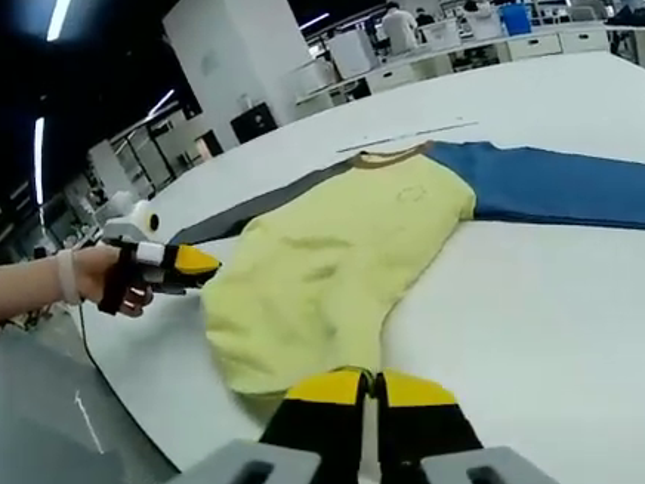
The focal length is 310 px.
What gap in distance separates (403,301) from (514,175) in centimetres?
18.3

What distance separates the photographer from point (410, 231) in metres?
0.27

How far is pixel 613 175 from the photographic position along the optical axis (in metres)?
0.19

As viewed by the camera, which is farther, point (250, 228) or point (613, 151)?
point (250, 228)

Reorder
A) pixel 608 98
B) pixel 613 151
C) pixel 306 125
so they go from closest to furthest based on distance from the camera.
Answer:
pixel 613 151
pixel 608 98
pixel 306 125

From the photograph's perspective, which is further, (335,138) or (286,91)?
(286,91)

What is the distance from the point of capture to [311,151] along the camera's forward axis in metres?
0.71

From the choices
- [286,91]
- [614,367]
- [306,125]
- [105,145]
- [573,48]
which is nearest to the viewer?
[614,367]

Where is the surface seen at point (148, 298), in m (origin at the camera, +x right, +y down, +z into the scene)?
(-0.224, 0.073, 0.350)

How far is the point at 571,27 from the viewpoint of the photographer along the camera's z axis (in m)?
1.26

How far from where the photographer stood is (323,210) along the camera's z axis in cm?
39.6

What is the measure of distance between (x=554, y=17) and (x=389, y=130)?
5739 millimetres

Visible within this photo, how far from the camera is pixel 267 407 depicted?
0.19 metres

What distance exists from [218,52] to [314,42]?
2.85 metres

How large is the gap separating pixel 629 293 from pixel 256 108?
2.95 m

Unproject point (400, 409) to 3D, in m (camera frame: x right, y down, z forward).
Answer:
(0.022, 0.051, 0.082)

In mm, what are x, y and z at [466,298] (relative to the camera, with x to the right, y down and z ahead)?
(97, 40, 194)

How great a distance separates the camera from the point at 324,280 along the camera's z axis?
25.3 cm

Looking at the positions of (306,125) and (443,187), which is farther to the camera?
(306,125)

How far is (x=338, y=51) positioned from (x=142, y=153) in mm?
4736

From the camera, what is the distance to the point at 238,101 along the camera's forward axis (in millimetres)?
2809

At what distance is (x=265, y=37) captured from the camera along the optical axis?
2619mm

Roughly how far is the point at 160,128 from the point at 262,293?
20.563 feet
